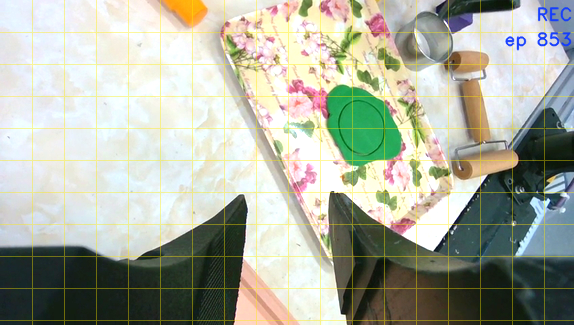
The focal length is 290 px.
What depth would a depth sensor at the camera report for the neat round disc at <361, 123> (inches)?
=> About 13.7 inches
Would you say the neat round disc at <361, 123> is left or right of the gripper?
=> Right
